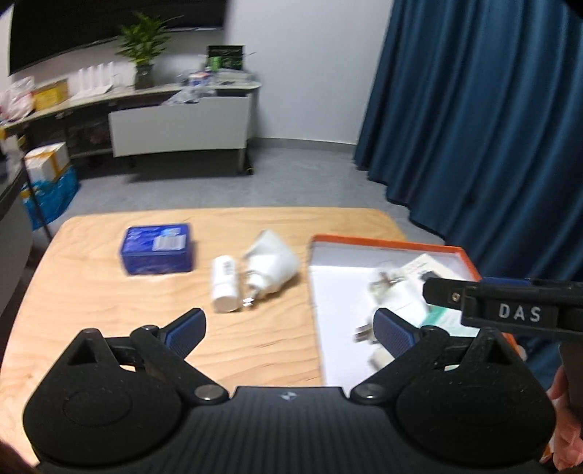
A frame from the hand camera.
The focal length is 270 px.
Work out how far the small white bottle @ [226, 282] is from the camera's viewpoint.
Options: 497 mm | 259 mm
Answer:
259 mm
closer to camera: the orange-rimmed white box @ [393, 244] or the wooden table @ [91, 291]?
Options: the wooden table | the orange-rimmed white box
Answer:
the wooden table
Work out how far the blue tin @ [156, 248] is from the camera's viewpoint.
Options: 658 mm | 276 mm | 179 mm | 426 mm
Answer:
276 mm
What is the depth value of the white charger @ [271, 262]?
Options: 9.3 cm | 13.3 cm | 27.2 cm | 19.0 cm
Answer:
27.2 cm
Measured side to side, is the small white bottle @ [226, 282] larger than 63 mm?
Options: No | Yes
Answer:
No
